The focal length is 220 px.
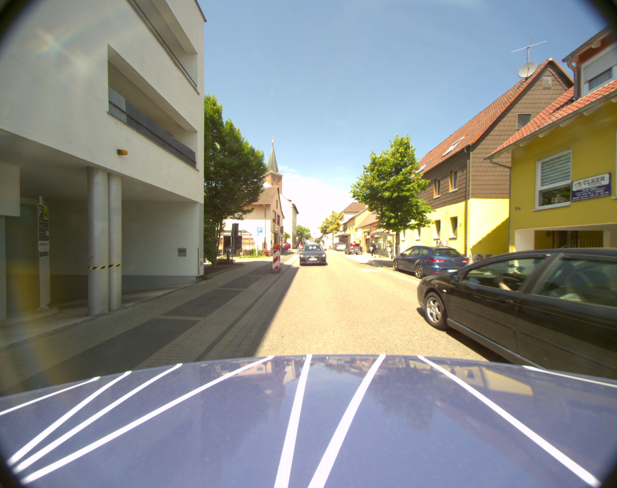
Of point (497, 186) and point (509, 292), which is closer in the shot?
point (509, 292)

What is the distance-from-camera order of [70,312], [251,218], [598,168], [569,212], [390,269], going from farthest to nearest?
[251,218] > [390,269] > [569,212] > [598,168] > [70,312]

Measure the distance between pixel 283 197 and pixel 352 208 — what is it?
23265 mm

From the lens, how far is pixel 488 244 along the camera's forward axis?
12.1 m

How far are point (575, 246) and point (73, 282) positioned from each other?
22137mm

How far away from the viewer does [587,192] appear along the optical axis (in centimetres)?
695

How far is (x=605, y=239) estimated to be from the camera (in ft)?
31.1

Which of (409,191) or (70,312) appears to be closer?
(70,312)

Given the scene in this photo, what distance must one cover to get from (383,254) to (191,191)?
21101mm

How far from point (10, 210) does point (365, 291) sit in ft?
28.7

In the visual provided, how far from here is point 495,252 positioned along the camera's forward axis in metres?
12.1

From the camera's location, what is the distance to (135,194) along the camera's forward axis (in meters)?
6.04

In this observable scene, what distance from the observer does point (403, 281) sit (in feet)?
32.7

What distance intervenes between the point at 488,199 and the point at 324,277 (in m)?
10.3

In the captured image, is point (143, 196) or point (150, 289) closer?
point (143, 196)

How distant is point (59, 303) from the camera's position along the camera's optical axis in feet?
26.3

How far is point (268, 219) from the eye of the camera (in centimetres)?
2275

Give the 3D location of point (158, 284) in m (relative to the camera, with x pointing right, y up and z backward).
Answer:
(-5.55, -1.38, -7.95)

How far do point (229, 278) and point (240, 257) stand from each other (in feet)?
41.3

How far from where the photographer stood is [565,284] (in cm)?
201

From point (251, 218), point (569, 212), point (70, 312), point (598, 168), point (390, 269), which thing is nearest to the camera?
point (70, 312)

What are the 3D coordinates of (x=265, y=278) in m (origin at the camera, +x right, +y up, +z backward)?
(-2.00, -1.46, -9.81)

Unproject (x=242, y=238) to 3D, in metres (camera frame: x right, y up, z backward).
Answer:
(-7.01, 0.86, -22.75)
